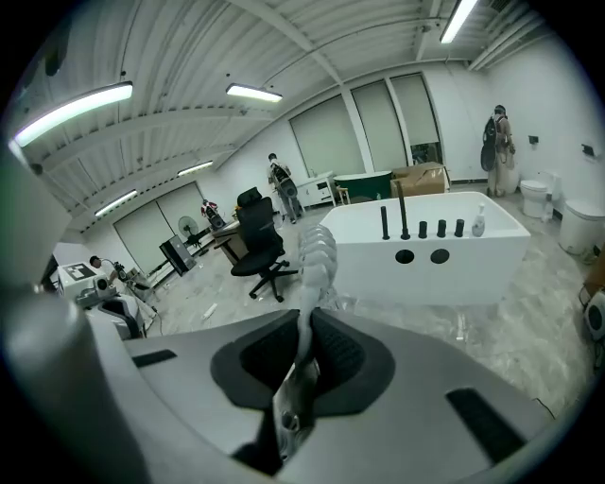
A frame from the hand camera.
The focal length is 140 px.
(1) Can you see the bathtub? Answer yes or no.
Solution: Yes
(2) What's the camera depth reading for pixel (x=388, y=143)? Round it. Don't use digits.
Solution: Two hundred fifty-seven centimetres
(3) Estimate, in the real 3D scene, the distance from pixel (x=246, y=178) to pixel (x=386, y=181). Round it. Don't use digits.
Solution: Four hundred forty-one centimetres
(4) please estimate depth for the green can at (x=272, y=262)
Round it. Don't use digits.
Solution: No green can visible
